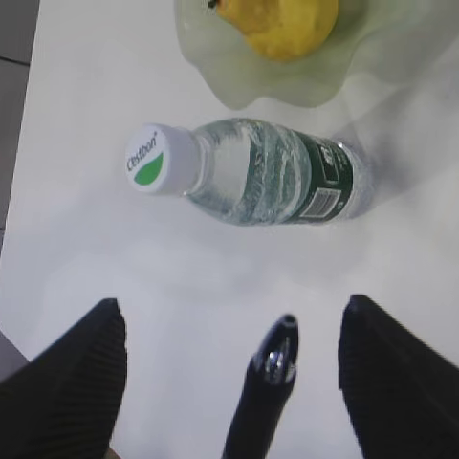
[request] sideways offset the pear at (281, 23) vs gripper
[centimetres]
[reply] The TCP must translate sideways to align with the pear at (281, 23), by 4 centimeters to the right.
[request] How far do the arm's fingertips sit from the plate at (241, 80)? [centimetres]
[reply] The gap from the gripper tips to the plate at (241, 80) is around 25 centimeters.
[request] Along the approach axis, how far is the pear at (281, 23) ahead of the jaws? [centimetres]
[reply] Along where the gripper points, the separation between its tips and the pear at (281, 23) is 23 centimeters.
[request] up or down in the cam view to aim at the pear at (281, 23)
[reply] To aim directly at the pear at (281, 23), the end effector must shift, in its own camera frame, up.
